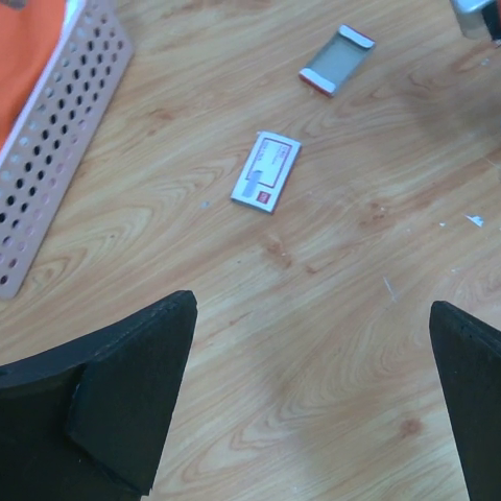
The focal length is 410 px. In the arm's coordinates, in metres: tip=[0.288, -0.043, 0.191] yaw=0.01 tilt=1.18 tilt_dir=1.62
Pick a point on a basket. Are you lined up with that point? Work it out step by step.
Basket: at (19, 197)
Where the gripper would land if lowered straight down: (334, 347)
Offset right in the picture ≈ -0.246 m
Offset up in the picture ≈ 0.106 m
Picture right, in the arm's axes = (cos(yaw), sin(yaw)) = (cos(0.01), sin(0.01)) = (1.000, 0.010)
Picture up, in the arm's axes = (-sin(yaw), cos(yaw)) = (-0.010, 1.000)
Move = offset right · picture right + offset up · picture up = -0.246 · (1.000, 0.010) + 0.106 · (-0.010, 1.000) = (-0.247, 0.104) m
Goal = tip + move = (0.288, -0.043) + (-0.247, 0.104) = (0.041, 0.061) m
Length of the move = √((-0.247)² + 0.104²) = 0.268 m
Lined up (within 0.02 m)? 0.268 ≥ 0.02, so no
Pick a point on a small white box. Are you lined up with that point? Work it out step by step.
Small white box: at (275, 153)
Where the gripper would land if lowered straight down: (334, 347)
Offset right in the picture ≈ -0.051 m
Offset up in the picture ≈ 0.162 m
Picture right, in the arm's axes = (cos(yaw), sin(yaw)) = (cos(0.01), sin(0.01)) = (1.000, 0.010)
Picture up, in the arm's axes = (-sin(yaw), cos(yaw)) = (-0.010, 1.000)
Move = offset right · picture right + offset up · picture up = -0.051 · (1.000, 0.010) + 0.162 · (-0.010, 1.000) = (-0.053, 0.161) m
Goal = tip + move = (0.288, -0.043) + (-0.053, 0.161) = (0.235, 0.118) m
Length of the move = √((-0.053)² + 0.161²) = 0.169 m
Lined up (within 0.02 m)? 0.169 ≥ 0.02, so no
